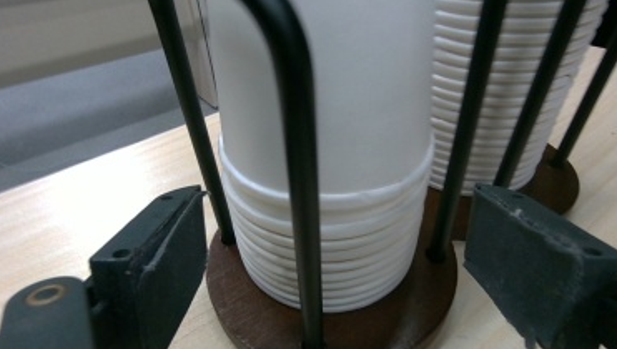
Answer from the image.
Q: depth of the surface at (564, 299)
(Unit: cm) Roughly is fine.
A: 6 centimeters.
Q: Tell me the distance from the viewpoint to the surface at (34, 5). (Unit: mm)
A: 1127 millimeters.
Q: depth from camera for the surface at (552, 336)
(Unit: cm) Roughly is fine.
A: 7 centimeters.
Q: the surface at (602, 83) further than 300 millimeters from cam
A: Nope.
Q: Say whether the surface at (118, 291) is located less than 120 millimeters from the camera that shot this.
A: Yep.
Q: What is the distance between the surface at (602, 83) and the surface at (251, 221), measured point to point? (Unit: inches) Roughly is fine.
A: 7 inches.
